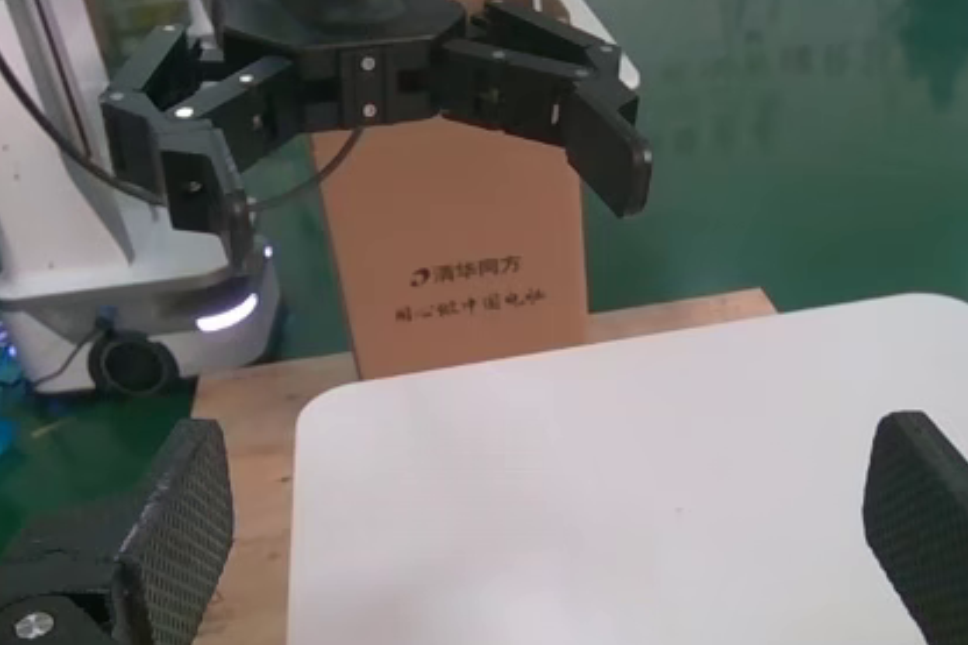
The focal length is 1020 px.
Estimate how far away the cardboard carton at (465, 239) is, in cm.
129.9
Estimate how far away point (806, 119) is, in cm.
257.7
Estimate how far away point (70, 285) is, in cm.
172.8
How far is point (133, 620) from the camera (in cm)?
11.1
